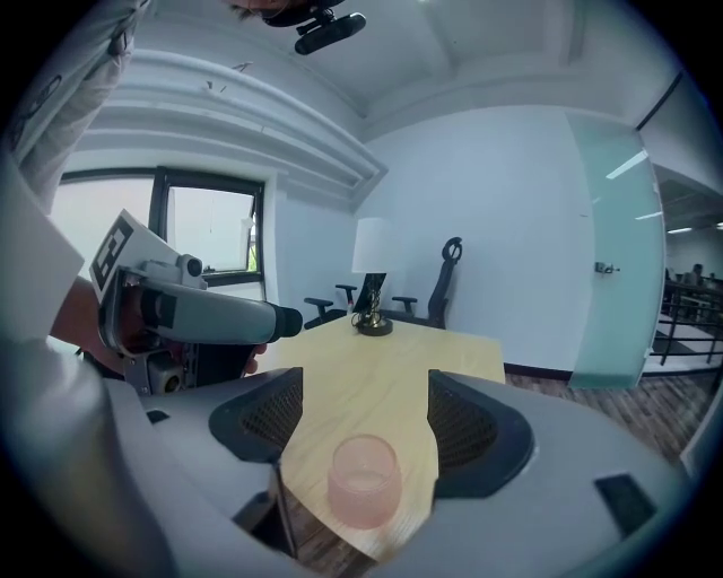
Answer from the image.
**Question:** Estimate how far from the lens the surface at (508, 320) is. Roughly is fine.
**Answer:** About 44 in from the camera.

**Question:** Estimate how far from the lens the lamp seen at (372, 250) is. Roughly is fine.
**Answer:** About 20 in from the camera.

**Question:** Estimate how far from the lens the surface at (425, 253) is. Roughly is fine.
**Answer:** About 60 in from the camera.

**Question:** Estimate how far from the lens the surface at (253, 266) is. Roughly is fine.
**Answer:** About 61 in from the camera.

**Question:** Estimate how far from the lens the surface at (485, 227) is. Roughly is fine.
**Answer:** About 46 in from the camera.

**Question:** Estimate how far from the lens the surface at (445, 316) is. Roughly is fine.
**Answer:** About 57 in from the camera.

